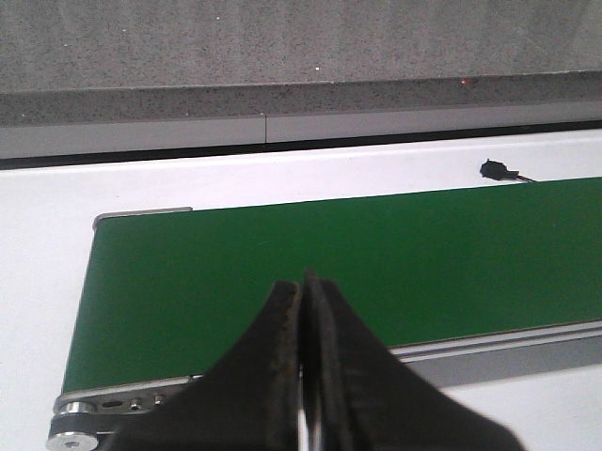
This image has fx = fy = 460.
<question>Please tell me whether the surface at x=82, y=109 or the surface at x=244, y=344 is farther from the camera.</question>
<answer>The surface at x=82, y=109, by depth.</answer>
<question>Which is more close to camera, the surface at x=255, y=51 or the surface at x=344, y=234?</question>
<answer>The surface at x=344, y=234 is closer.</answer>
<question>Out of the surface at x=130, y=197 and the surface at x=258, y=301, which one is the farther away?</question>
<answer>The surface at x=130, y=197 is further.</answer>
<question>Estimate how far the surface at x=244, y=344 lies from the surface at x=344, y=234 in the physical scene. Give it in centimeters.</question>
<answer>Just about 30.2 cm.</answer>
